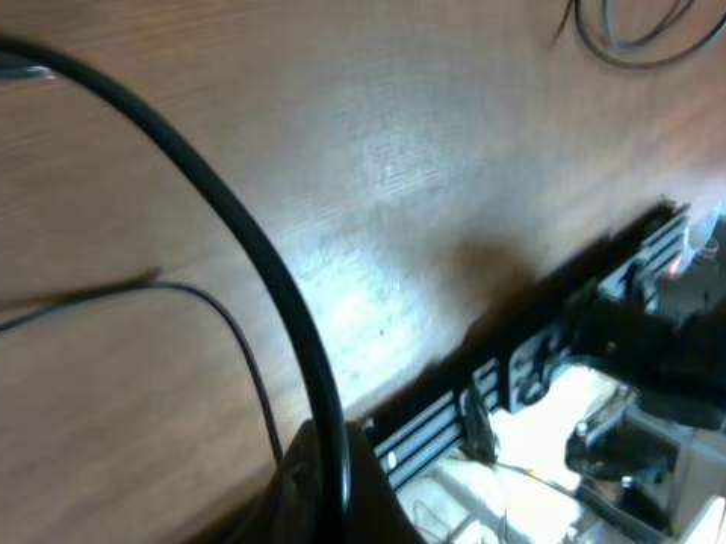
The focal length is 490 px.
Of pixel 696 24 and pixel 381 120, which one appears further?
pixel 696 24

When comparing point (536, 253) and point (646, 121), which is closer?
point (536, 253)

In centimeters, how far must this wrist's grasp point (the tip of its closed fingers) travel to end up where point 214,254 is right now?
15.0

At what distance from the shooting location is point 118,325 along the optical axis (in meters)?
0.207

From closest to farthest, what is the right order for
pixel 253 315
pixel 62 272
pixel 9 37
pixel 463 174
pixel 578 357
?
pixel 9 37 < pixel 62 272 < pixel 253 315 < pixel 463 174 < pixel 578 357

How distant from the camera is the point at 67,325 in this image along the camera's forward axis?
194mm

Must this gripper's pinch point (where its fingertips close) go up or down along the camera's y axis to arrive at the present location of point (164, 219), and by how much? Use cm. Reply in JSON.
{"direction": "up", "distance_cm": 5.6}

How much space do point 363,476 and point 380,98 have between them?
0.717 feet

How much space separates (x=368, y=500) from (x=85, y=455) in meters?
0.205

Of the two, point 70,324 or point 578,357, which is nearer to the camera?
point 70,324

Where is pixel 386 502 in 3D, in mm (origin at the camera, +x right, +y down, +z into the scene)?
(3, 30, 64)

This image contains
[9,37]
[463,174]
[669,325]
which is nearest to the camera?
[9,37]

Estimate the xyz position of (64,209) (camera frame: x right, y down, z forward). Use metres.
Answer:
(-0.113, -0.024, 0.180)

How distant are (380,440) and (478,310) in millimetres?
120

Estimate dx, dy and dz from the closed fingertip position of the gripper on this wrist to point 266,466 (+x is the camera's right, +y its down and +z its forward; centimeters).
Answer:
(-5.2, 8.1, 19.2)

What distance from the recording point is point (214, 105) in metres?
0.203

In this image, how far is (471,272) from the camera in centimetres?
34.7

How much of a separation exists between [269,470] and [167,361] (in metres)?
0.106

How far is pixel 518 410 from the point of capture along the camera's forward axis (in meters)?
0.396

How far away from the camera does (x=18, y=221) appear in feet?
0.567

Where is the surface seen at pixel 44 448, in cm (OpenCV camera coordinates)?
(-13.7, 7.6, 20.4)

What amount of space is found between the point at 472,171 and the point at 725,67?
1.212ft

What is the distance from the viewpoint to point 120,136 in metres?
0.185

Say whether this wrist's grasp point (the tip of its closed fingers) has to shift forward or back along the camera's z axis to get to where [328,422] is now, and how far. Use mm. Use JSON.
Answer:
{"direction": "back", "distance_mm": 17}

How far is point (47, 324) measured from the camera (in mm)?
190

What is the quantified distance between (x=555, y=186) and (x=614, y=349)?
13.5 centimetres

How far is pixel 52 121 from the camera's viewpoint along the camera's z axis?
0.169 metres
